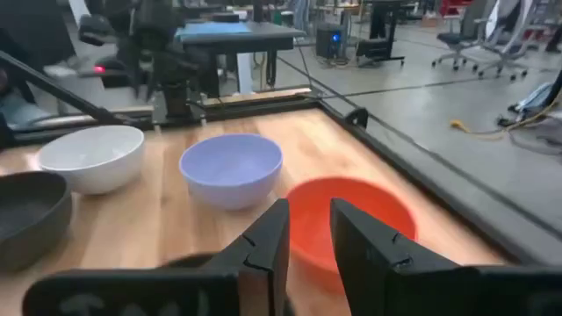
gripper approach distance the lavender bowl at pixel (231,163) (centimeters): 35.3
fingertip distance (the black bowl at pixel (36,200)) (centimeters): 44.9
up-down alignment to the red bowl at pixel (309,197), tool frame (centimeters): down: 11.9
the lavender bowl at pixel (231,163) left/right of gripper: left
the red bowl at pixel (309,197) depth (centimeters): 36.7
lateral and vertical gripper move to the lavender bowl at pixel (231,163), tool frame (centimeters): left: 9.7 / down: 12.0
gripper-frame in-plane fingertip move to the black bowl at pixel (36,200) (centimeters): left: 35.0 / down: 13.4
